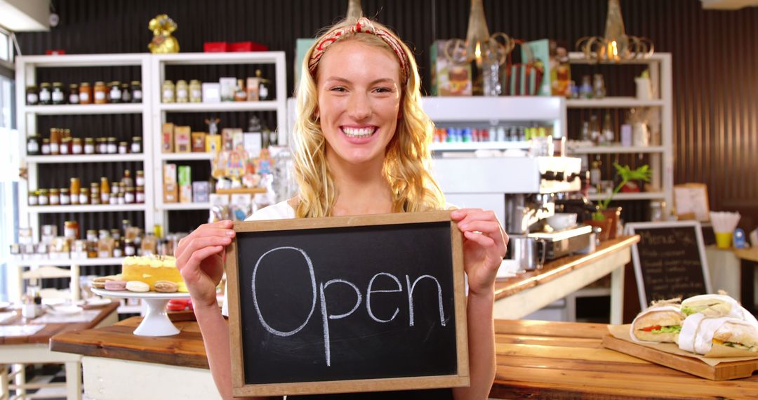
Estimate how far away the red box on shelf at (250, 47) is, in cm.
544.9
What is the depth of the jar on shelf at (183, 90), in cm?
535.5
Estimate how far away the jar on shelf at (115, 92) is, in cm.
536.3
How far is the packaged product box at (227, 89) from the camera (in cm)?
538.7
